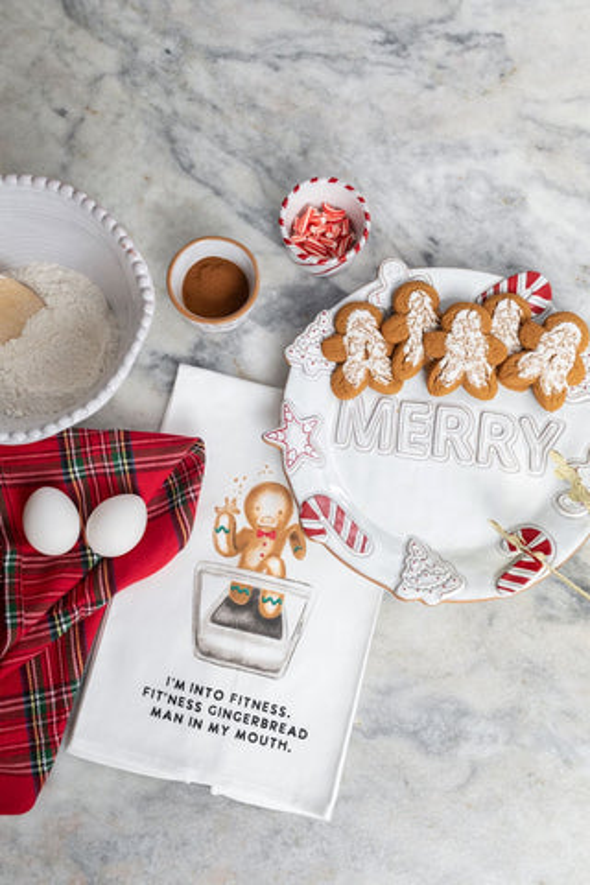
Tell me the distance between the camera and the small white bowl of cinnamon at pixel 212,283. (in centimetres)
The depth is 75.0 cm.
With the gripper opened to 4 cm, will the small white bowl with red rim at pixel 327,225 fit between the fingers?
no
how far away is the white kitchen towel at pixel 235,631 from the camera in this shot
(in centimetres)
I'd say 76.6 cm.
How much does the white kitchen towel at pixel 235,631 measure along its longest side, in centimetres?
Maybe 33.3 cm.
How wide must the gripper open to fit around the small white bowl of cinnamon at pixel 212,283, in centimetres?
About 7.3 cm across.
